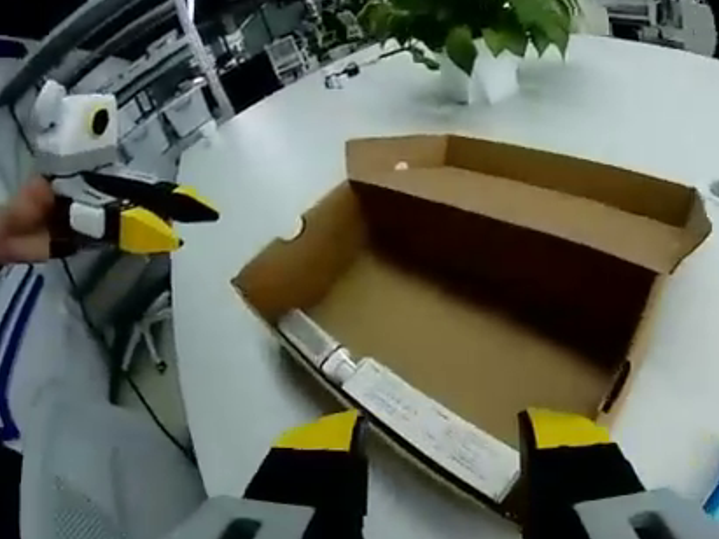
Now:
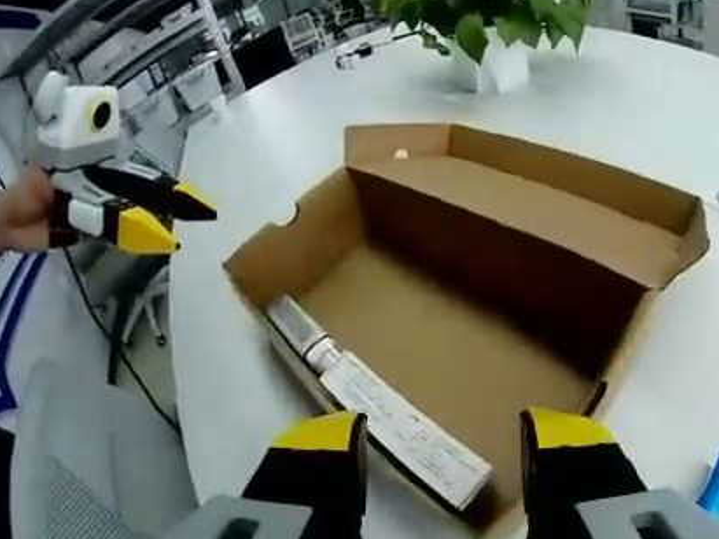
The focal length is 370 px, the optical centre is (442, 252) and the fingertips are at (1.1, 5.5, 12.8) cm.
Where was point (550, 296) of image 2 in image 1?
[562, 290]
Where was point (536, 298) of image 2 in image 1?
[548, 293]
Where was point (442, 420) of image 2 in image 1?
[470, 416]
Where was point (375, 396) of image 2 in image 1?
[400, 398]
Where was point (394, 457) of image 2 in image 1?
[423, 455]
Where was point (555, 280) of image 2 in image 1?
[567, 273]
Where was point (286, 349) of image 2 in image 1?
[301, 361]
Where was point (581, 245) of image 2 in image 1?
[588, 238]
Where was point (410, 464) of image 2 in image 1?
[441, 460]
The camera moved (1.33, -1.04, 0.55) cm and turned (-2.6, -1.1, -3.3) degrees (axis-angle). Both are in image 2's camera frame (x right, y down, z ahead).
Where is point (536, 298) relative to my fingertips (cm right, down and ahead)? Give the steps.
In image 1: (548, 293)
Lens distortion: small
Corrected for the turn = (548, 293) rotated by (2.6, 1.1, 3.3) degrees = (553, 283)
Shift in x = 553 - 536 = 17 px
Pixels from centre = 553 - 442 = 111 px
Depth = (focal length × move right - pixels from centre × move ahead) / shift = (370 × 1.33 - 111 × 0.55) / 17 = (492.1 - 61.05) / 17 = 431.05 / 17 = 25.4 cm
Right of the camera ≈ 6.6 cm
Down from the camera ≈ 3.2 cm
From the fingertips = (right, down, depth) - fingertips = (6.6, 3.2, 25.4) - (1.1, 5.5, 12.8) = (5.5, -2.3, 12.6) cm
Between the fingers? no
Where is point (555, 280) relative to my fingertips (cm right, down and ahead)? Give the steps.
In image 1: (567, 273)
Lens distortion: small
Corrected for the turn = (567, 273) rotated by (2.6, 1.1, 3.3) degrees = (574, 264)
Shift in x = 574 - 555 = 19 px
Pixels from centre = 574 - 442 = 132 px
Depth = (focal length × move right - pixels from centre × move ahead) / shift = (370 × 1.33 - 132 × 0.55) / 19 = (492.1 - 72.6) / 19 = 419.5 / 19 = 22.1 cm
Right of the camera ≈ 7.0 cm
Down from the camera ≈ 1.8 cm
From the fingertips = (right, down, depth) - fingertips = (7.0, 1.8, 22.1) - (1.1, 5.5, 12.8) = (5.9, -3.7, 9.3) cm
Between the fingers? no
